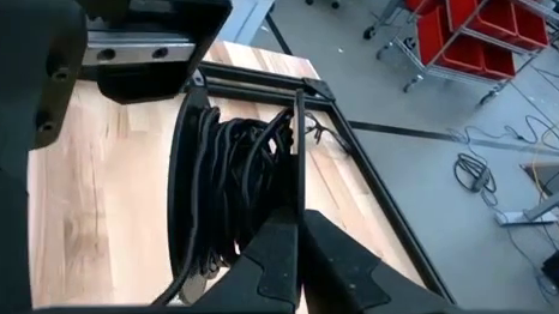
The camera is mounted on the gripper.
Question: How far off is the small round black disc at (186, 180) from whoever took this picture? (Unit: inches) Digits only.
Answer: 4.7

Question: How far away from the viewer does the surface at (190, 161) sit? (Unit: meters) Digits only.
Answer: 0.121

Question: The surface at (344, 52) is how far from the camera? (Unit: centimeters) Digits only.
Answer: 314.0

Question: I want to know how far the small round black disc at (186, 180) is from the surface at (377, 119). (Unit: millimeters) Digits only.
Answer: 2643

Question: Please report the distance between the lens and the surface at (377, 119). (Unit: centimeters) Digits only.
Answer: 265.8

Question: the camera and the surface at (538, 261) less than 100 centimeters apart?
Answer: Nope

